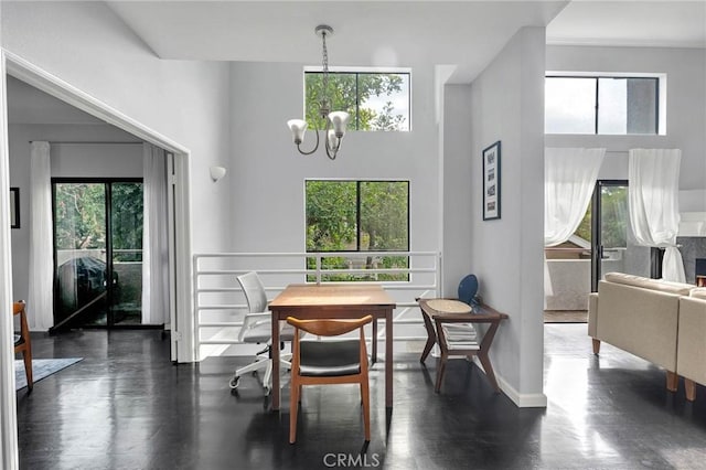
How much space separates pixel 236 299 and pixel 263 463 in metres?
3.34

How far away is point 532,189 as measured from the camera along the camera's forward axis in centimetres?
276

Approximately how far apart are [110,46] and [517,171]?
2.86 meters

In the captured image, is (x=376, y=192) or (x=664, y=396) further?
(x=376, y=192)

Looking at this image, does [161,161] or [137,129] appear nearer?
[137,129]

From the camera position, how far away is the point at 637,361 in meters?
3.77

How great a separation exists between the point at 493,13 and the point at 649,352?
286cm

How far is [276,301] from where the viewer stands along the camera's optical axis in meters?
2.84

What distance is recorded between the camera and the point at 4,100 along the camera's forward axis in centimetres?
170

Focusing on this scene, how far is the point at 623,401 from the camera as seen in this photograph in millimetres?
2877

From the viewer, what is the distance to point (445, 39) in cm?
287

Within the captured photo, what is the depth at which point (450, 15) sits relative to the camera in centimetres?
255

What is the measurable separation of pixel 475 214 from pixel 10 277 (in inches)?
133

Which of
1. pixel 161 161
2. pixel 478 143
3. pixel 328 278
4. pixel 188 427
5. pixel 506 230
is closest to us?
pixel 188 427

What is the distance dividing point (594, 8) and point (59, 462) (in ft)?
19.4

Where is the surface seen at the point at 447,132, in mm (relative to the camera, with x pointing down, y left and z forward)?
(-1006, -930, 3820)

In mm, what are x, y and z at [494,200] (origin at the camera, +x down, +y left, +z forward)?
(-286, -1169, 3193)

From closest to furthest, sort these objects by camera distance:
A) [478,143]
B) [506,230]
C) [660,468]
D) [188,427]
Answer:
[660,468] < [188,427] < [506,230] < [478,143]

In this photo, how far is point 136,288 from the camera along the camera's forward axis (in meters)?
5.19

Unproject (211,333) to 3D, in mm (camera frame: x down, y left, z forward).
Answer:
(1114, 1600, 4371)

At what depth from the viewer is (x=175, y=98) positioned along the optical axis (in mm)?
3516

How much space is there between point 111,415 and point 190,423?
2.03 ft

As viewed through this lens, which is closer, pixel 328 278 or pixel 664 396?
pixel 664 396
